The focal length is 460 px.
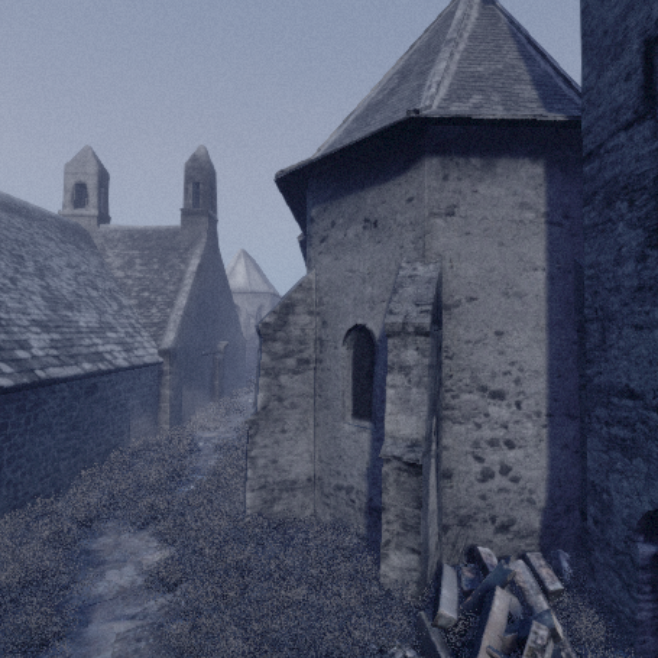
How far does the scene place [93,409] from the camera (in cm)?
1254

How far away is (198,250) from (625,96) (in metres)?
18.9

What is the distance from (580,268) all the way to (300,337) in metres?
5.35

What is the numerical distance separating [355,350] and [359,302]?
0.95 m

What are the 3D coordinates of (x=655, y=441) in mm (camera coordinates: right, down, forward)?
(3754, 1286, 5125)

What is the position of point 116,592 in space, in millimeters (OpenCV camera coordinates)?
(-3163, 3937, 7286)

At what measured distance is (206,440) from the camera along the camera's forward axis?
54.2 ft

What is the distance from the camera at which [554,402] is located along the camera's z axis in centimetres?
743

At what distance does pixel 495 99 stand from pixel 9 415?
1076 cm

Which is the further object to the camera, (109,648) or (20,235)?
(20,235)

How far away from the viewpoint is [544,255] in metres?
7.43

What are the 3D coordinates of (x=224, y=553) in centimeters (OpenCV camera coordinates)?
(-165, 359, 768)

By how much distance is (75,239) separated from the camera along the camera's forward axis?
2073cm

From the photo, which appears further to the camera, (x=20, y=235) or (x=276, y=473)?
(x=20, y=235)

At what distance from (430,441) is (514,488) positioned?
6.26ft

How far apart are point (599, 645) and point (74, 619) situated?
6.48m

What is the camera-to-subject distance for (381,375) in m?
8.27

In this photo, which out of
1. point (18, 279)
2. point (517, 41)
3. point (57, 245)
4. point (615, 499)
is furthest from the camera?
point (57, 245)

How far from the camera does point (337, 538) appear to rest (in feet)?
27.1

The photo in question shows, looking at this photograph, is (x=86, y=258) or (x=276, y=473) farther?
(x=86, y=258)

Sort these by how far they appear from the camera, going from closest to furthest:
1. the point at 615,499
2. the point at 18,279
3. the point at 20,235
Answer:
the point at 615,499, the point at 18,279, the point at 20,235

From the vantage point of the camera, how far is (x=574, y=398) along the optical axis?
24.3 feet

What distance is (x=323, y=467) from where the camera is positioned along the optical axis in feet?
31.4
